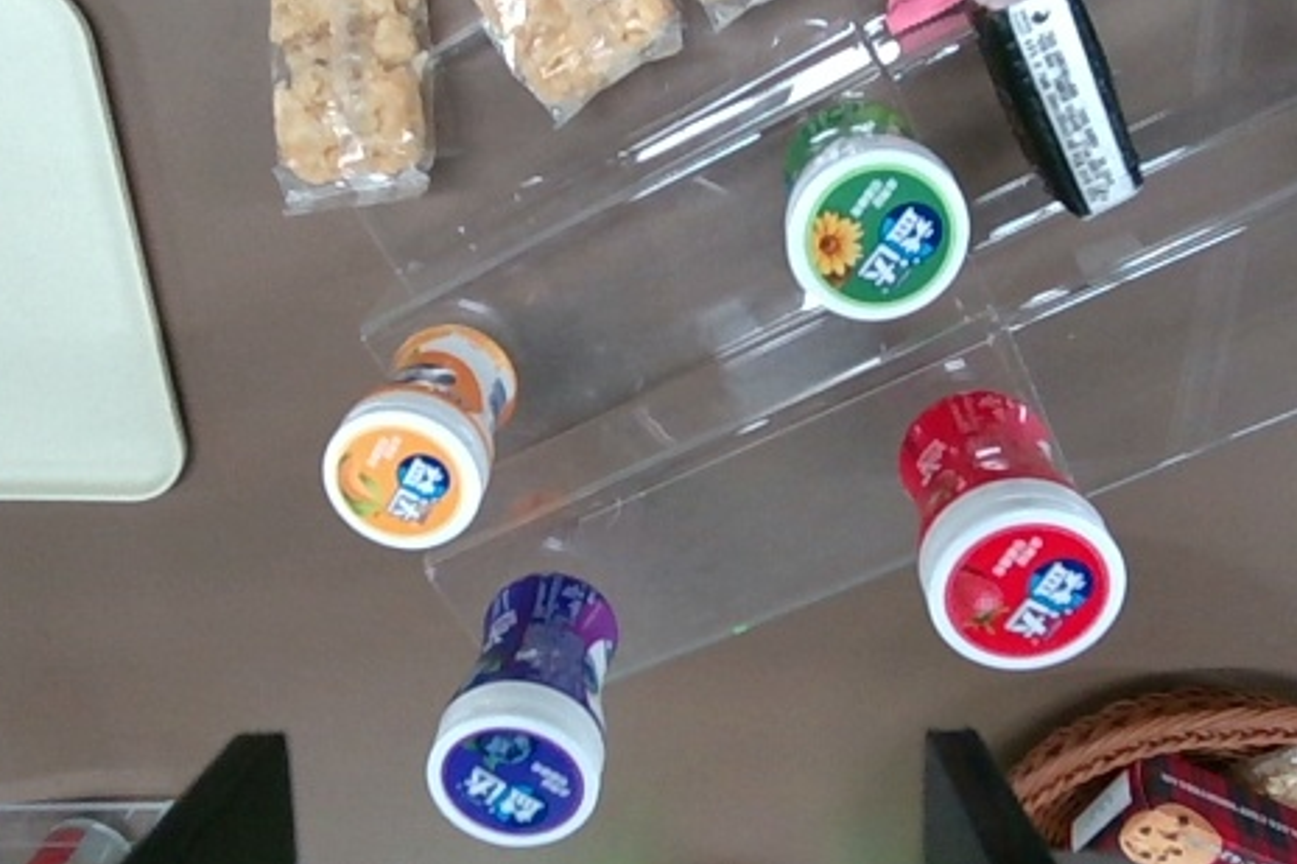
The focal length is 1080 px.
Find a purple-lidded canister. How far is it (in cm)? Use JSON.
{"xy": [524, 720], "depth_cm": 33.0}
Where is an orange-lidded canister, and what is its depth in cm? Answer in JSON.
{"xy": [412, 459], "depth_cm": 36.5}
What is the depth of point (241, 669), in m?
0.62
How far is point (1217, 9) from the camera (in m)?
0.45
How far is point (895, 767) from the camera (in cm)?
61.9
